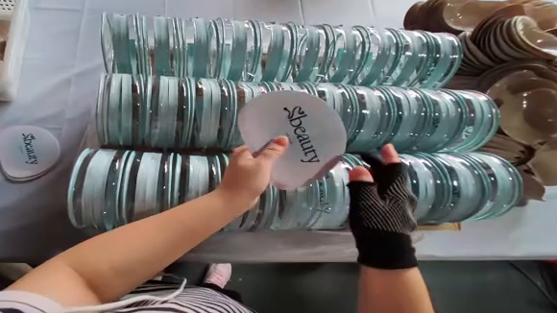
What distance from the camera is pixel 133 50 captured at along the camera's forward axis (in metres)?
0.473

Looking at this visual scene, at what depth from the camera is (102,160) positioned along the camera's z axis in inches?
14.56

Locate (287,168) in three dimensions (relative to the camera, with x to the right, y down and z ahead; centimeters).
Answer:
(0.9, 2.0, 39.1)

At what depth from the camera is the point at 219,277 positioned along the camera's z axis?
46.77 inches

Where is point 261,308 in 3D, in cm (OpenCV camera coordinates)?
(-7.3, 90.6, 132.0)

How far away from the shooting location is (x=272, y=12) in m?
0.947

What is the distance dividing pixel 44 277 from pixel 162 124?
30.2 cm

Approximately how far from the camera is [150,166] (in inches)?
15.38

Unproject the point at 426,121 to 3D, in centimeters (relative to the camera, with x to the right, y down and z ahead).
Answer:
(23.8, -7.4, 59.3)

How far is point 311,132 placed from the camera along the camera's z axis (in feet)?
1.300

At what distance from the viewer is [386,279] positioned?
1.038ft

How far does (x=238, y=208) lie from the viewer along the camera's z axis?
35.3 cm

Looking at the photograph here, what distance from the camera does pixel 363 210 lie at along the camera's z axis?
0.328 m
